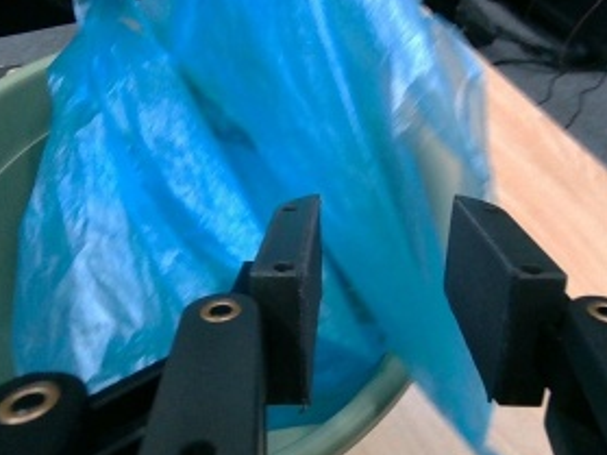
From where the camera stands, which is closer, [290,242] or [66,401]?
[66,401]

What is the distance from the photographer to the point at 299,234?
87 mm

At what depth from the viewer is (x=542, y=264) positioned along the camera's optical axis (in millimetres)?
75

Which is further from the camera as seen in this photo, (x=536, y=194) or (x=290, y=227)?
(x=536, y=194)

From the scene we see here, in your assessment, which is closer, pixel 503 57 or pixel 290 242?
pixel 290 242

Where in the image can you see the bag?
(238, 118)

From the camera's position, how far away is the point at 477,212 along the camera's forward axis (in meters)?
0.096

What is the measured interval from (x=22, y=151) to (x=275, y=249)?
205 millimetres

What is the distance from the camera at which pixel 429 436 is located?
1.043ft

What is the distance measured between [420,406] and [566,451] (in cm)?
28.2

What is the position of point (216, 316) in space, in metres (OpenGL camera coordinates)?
(-0.012, -0.013, -0.070)

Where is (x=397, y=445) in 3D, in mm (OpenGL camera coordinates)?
(63, -146, -315)

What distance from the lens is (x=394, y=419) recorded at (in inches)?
12.79

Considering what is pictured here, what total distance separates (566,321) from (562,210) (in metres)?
0.408

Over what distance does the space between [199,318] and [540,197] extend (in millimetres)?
438

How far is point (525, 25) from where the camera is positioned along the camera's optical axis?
1552 millimetres

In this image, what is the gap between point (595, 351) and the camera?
0.060m

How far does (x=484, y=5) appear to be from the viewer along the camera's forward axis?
5.312ft
